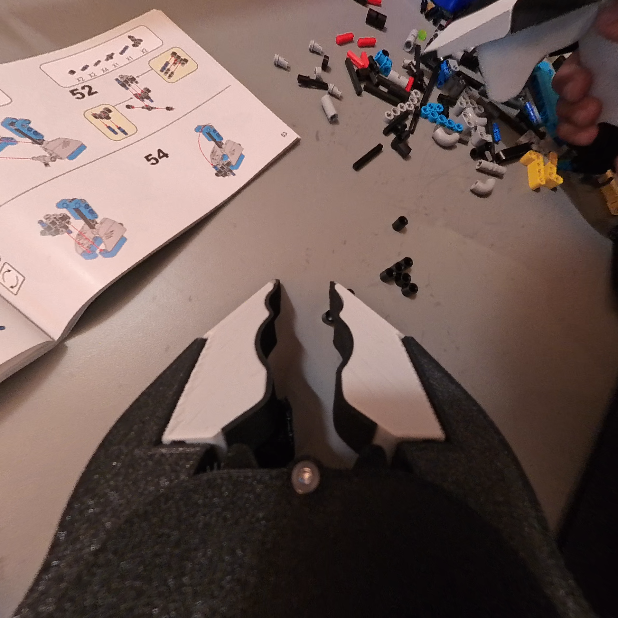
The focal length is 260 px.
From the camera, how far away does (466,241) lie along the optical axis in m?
0.196

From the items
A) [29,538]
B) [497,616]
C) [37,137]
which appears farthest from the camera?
[37,137]

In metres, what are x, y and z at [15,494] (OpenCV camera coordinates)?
(-0.124, 0.079, 0.110)

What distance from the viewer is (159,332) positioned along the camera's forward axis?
0.445 feet

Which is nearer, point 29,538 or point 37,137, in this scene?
point 29,538

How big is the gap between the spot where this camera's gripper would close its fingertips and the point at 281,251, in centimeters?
2.8

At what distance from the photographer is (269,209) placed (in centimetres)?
16.4

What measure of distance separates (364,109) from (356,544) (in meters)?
0.251

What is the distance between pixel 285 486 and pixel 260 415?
0.070ft

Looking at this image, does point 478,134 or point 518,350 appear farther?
point 478,134

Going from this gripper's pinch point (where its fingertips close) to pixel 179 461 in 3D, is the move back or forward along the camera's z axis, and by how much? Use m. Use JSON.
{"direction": "back", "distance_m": 0.095}

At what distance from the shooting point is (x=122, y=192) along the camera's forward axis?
138 millimetres

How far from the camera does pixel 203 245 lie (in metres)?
0.150

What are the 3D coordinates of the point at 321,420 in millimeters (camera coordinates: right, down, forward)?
(7, 62, 145)

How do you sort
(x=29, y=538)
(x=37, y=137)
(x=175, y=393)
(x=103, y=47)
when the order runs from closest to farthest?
(x=175, y=393), (x=29, y=538), (x=37, y=137), (x=103, y=47)

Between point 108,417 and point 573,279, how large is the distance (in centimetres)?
33.4

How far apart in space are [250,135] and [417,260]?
0.141m

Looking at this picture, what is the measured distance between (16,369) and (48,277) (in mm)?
43

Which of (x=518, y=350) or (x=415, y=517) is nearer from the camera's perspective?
(x=415, y=517)

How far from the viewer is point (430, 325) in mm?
174

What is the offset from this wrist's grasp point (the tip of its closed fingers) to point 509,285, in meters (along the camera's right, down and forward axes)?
(0.152, -0.004, 0.044)

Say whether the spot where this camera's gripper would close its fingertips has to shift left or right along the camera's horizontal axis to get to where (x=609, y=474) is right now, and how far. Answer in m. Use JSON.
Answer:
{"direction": "right", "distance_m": 0.191}

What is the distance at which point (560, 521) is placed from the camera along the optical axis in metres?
0.162

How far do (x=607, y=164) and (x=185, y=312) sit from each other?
35.9 cm

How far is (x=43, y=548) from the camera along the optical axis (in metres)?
0.108

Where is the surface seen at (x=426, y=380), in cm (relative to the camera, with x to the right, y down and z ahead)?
(3.5, 2.1, 7.7)

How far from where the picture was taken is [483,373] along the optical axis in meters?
0.176
